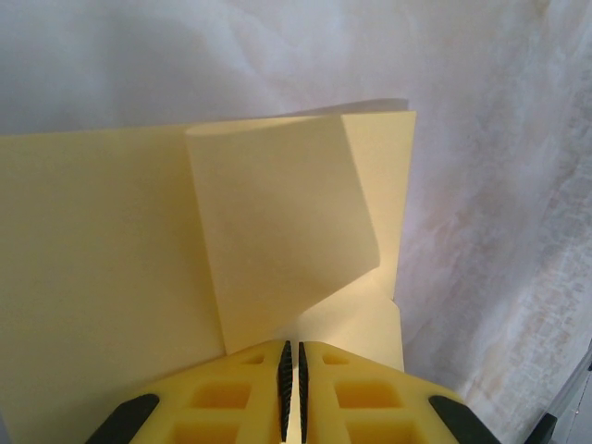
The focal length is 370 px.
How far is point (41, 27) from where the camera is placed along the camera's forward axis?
46mm

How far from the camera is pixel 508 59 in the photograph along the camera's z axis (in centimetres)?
12.7

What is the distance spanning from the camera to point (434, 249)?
0.13 metres

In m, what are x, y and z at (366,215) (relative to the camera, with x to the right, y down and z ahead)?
(0.021, -0.002, 0.097)

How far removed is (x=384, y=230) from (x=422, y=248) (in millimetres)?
27

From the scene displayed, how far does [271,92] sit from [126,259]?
4.1 centimetres

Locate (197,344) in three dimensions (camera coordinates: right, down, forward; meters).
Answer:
(-0.019, 0.024, 0.074)

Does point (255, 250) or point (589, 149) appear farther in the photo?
point (589, 149)

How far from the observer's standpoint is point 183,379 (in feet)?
0.23

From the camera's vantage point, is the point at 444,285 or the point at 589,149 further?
the point at 589,149

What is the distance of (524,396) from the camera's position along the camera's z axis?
0.30 meters

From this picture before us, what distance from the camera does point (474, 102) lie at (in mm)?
120

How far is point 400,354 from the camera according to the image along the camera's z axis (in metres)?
0.13

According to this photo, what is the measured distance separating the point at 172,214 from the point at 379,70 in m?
0.06

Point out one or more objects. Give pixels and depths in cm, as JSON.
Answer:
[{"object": "paper", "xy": [102, 277], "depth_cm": 5.9}]

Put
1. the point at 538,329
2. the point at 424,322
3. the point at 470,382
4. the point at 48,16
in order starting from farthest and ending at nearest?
the point at 538,329 → the point at 470,382 → the point at 424,322 → the point at 48,16

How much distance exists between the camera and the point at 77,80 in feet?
0.17

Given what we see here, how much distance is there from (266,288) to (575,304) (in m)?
0.38
